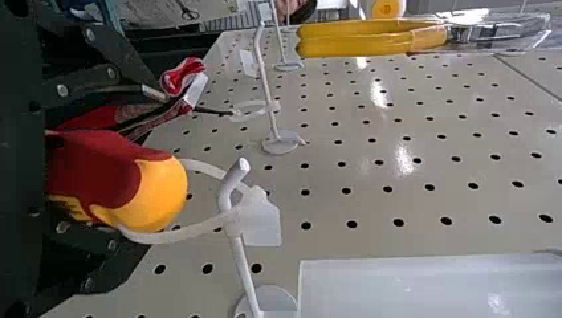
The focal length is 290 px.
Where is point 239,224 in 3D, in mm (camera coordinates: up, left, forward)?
(-20, 14, 85)

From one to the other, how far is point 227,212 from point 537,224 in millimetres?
189

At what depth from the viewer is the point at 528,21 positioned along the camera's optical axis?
179 millimetres

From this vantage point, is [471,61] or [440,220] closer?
[440,220]

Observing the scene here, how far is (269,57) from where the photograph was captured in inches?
16.83

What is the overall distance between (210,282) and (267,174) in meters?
0.09

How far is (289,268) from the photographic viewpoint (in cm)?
16.2

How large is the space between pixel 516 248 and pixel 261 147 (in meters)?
0.19

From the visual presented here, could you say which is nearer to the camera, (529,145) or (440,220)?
(440,220)

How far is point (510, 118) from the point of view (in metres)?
0.25

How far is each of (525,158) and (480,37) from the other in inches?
3.95

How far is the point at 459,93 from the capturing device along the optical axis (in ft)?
0.96

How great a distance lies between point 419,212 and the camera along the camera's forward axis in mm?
183

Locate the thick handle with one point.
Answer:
(98, 166)

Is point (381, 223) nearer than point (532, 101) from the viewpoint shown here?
Yes

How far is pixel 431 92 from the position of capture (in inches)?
11.84

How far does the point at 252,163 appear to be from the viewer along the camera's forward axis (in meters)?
0.24

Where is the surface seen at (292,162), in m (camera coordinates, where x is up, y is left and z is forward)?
(-0.004, -0.005, 0.233)
